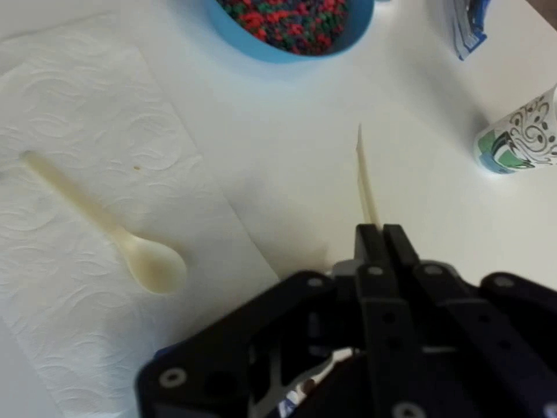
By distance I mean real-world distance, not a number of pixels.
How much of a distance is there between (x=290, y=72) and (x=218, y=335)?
36.8cm

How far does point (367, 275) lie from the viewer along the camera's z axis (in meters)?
0.12

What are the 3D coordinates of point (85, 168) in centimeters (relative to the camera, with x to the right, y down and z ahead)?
(-14.8, -3.1, 33.5)

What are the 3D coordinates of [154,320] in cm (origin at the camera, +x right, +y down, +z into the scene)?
(-9.5, 8.5, 33.2)

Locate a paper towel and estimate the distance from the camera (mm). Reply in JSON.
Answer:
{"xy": [42, 104], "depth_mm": 332}

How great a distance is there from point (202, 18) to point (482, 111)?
0.36m

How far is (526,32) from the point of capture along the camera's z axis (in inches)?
23.64

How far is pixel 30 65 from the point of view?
335 millimetres

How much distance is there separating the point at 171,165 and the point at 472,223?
341mm

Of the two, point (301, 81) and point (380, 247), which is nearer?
point (380, 247)

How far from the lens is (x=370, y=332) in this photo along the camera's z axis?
0.300 ft

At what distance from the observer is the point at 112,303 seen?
0.32m

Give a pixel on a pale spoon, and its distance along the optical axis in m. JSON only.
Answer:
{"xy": [152, 263], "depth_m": 0.333}

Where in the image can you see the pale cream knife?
(364, 175)

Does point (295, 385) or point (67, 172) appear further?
point (67, 172)

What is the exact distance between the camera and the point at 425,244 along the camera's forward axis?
449 mm

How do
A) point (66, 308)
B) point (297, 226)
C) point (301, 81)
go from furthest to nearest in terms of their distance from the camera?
point (301, 81) > point (297, 226) > point (66, 308)

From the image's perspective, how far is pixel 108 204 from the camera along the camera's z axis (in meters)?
0.34

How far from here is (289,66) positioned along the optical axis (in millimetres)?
426

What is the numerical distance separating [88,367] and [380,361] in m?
0.29
